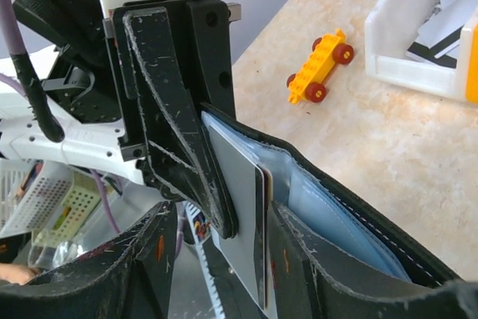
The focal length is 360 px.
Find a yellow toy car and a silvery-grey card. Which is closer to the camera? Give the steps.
Yellow toy car: pixel (317, 65), depth ≈ 49.7 cm
Silvery-grey card: pixel (242, 198), depth ≈ 16.6 cm
Depths: 16.6 < 49.7
Closer to the camera: silvery-grey card
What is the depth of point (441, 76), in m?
0.344
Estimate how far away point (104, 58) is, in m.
0.278
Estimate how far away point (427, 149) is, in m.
0.368
